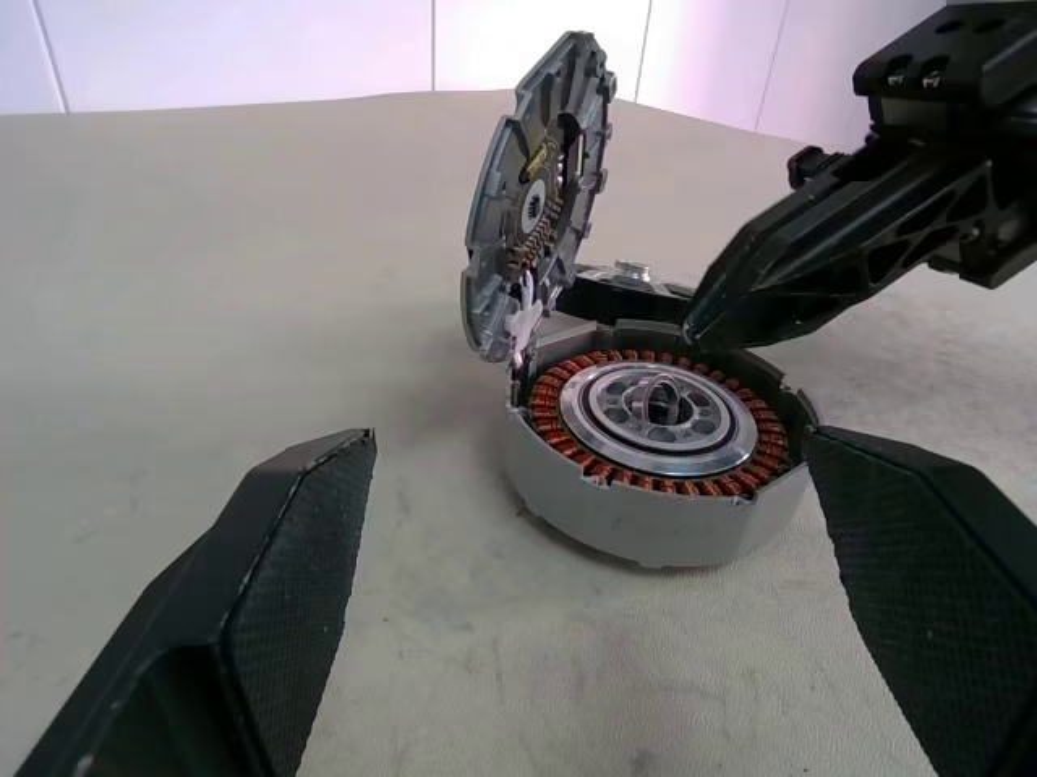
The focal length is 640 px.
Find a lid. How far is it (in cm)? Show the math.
Location: (541, 178)
Edges: (484, 359), (589, 34)
Apparent size = sqrt((589 - 484)^2 + (359 - 34)^2) = 342 px
True size ≈ 7.5 cm
Distance from the camera = focal length * true size / apparent size = 640 * 7.5 / 342 = 14.0 cm
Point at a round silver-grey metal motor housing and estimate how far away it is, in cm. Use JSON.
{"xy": [645, 526], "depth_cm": 14.5}
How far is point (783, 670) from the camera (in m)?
0.132
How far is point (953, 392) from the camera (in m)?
0.235
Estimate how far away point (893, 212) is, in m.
0.144
